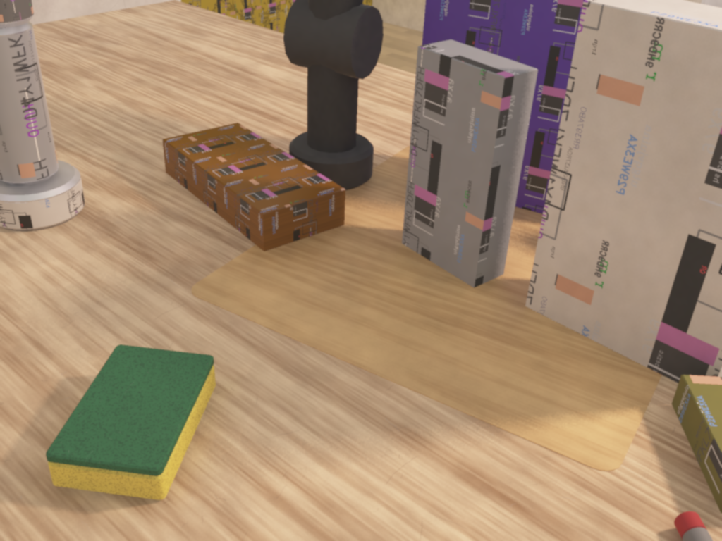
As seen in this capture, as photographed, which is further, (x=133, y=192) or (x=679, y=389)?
(x=133, y=192)

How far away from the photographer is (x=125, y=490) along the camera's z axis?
1.380ft

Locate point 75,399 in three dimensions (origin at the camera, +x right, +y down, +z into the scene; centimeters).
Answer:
(-18.3, 8.2, 48.9)

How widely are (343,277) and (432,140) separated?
0.131 meters

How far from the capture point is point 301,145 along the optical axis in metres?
0.762

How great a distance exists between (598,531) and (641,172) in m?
0.223

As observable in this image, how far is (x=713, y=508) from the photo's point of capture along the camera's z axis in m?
0.435

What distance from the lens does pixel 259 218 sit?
640 mm

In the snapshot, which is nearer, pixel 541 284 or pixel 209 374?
pixel 209 374

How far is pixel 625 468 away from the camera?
458mm

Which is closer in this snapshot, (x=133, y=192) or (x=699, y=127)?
(x=699, y=127)

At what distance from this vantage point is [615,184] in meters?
0.505

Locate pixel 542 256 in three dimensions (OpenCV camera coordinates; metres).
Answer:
(0.135, -0.010, 0.569)

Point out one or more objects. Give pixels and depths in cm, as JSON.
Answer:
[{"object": "box", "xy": [465, 158], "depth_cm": 57.9}]

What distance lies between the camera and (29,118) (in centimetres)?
63.6

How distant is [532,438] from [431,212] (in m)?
0.222

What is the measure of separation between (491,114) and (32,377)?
362mm

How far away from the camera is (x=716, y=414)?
0.463m
